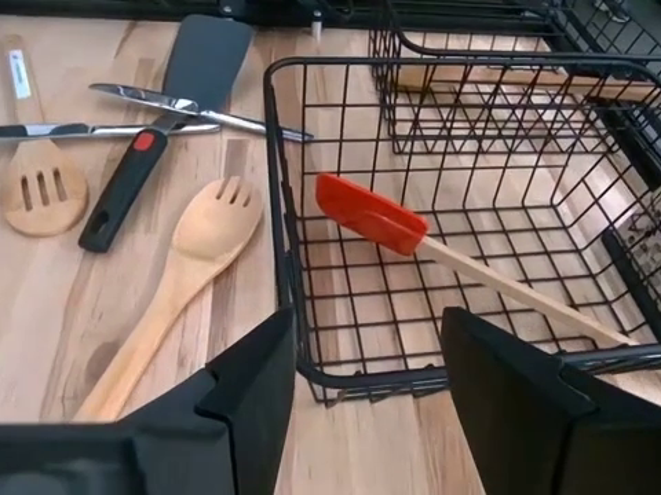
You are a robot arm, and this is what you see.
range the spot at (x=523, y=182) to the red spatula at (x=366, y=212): 18.9cm
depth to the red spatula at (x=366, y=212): 31.1cm
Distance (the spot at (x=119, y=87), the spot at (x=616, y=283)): 47.7cm
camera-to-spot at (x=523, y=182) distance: 41.2cm
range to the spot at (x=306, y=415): 27.2cm
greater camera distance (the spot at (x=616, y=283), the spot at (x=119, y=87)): The spot at (x=119, y=87)
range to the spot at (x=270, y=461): 7.8cm
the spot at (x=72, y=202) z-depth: 34.9cm
